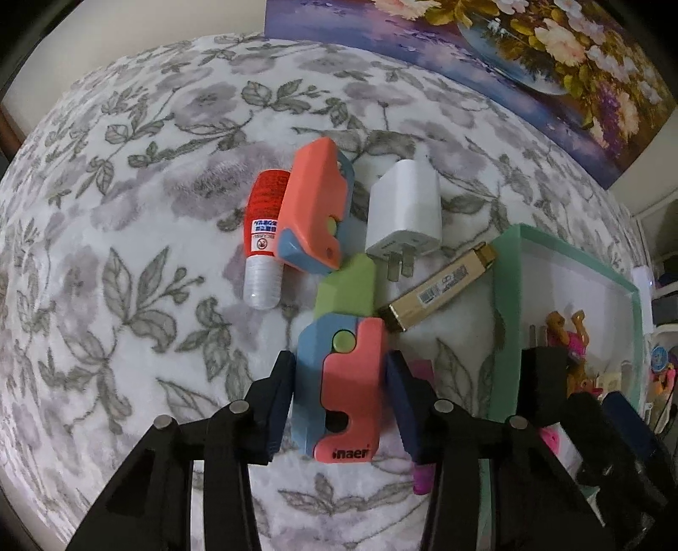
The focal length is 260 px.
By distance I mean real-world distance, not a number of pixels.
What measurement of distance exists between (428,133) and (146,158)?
232mm

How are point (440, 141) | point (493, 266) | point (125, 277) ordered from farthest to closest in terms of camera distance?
point (440, 141) → point (493, 266) → point (125, 277)

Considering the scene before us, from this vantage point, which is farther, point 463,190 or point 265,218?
point 463,190

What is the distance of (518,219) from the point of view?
172 mm

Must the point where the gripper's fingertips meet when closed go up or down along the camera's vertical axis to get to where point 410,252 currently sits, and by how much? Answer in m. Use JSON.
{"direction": "up", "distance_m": 0.054}

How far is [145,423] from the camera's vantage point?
0.347 ft

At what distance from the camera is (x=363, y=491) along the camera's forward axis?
11.5 centimetres

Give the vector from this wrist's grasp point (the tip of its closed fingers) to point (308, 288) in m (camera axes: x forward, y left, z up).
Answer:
(0.008, 0.015, 0.037)

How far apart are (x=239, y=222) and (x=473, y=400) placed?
178 millimetres

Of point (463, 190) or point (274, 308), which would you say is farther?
point (463, 190)

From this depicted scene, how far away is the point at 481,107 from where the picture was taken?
0.21 metres

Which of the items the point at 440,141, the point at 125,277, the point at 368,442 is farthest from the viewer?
the point at 440,141

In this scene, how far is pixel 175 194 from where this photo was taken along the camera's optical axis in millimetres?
136

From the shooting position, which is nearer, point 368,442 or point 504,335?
point 368,442

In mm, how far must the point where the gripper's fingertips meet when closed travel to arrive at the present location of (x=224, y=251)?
86

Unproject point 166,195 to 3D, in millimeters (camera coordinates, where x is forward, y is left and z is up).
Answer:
(133, 111, 62)

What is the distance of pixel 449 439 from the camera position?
62 millimetres

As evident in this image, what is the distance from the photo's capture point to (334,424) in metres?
0.11

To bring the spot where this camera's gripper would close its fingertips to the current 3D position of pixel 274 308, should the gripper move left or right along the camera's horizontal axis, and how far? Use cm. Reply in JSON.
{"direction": "left", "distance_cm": 3.3}

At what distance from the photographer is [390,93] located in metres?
0.19

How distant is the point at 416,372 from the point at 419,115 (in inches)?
8.24

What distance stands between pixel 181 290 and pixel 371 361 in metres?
0.11

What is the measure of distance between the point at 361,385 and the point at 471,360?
0.259 ft

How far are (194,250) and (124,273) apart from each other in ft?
0.17

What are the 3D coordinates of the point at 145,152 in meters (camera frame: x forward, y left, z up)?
(0.145, 0.155, 0.112)

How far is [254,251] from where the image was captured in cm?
12.2

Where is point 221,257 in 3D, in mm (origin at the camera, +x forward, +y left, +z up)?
(136, 66, 19)
